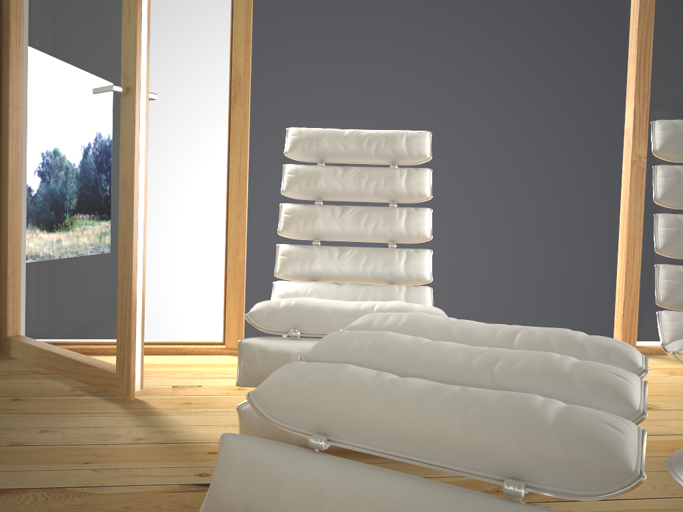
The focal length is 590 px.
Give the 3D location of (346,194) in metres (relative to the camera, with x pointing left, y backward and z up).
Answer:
(-0.02, -2.21, 0.16)

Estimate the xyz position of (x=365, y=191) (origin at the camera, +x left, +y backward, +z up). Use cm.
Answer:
(-9, -220, 17)

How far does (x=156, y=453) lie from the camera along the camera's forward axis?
153cm

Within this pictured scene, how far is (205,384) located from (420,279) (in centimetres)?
87

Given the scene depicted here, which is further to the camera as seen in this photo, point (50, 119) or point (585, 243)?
point (585, 243)

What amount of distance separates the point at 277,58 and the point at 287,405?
6.55 feet

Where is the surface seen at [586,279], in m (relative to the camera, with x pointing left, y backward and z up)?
(-1.18, -2.84, -0.20)

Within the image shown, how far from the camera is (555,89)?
277 centimetres

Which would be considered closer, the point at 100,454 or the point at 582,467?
the point at 582,467

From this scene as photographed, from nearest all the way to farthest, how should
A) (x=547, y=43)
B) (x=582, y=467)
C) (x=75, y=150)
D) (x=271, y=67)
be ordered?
1. (x=582, y=467)
2. (x=75, y=150)
3. (x=271, y=67)
4. (x=547, y=43)

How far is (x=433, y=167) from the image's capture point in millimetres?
2710

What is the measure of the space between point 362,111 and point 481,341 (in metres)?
1.74

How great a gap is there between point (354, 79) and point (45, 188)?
1.35 meters

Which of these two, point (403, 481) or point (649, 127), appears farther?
point (649, 127)

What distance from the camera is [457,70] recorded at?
2.70 meters

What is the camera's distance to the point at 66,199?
2.14 meters

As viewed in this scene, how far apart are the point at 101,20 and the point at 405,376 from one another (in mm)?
1668

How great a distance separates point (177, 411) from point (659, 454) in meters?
1.41

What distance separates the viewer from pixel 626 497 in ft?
4.50

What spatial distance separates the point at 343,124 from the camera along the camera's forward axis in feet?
8.68

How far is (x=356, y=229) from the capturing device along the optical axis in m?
2.15

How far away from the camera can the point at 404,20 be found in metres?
2.66

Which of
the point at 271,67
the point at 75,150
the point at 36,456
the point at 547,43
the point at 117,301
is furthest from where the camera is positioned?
the point at 547,43
